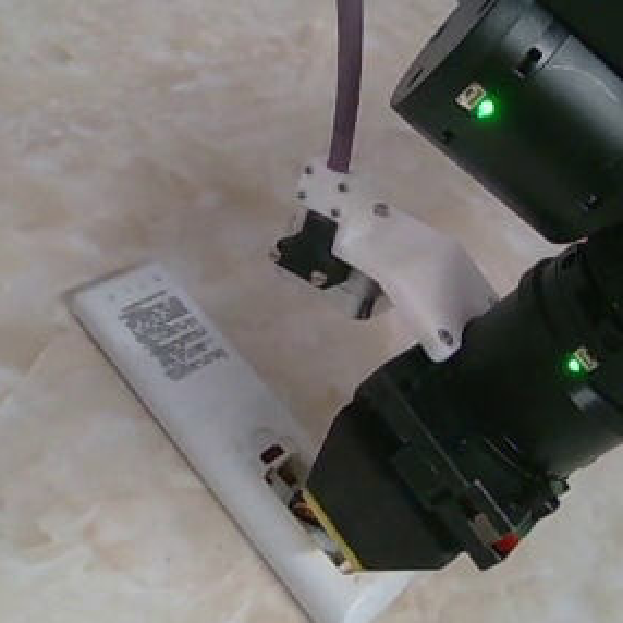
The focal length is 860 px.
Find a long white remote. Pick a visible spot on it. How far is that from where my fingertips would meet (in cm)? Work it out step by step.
Where the fingertips would meet: pixel (267, 598), depth ≈ 9.4 cm
Long white remote: pixel (199, 388), depth ≈ 36.5 cm
Forward = object depth − fingertip depth = 36.5 − 9.4 = 27.1 cm
Right of the fingertips ≈ -2.7 cm
Down from the fingertips ≈ 0.9 cm
Distance = √(forward² + right² + down²) = √(27.1² + (-2.7)² + 0.9²) = 27.2 cm
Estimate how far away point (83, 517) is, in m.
0.332
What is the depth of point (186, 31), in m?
0.560
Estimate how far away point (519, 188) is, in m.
0.213
